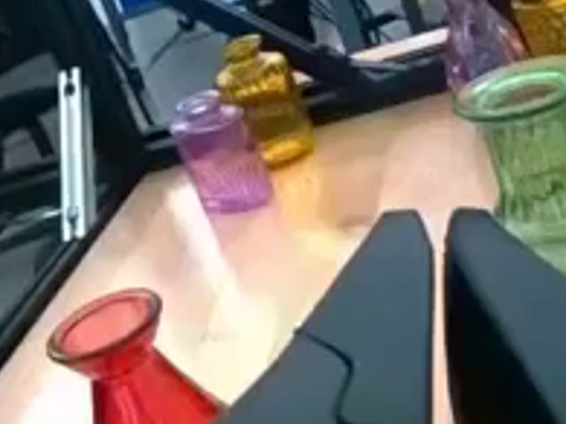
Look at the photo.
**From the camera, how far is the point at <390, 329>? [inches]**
That's 3 inches.

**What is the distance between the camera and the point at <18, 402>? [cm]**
About 55 centimeters from the camera.

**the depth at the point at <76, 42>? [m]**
The point at <76, 42> sits about 0.79 meters away.

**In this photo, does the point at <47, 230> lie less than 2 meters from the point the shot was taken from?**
Yes.

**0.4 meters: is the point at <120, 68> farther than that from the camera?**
Yes.

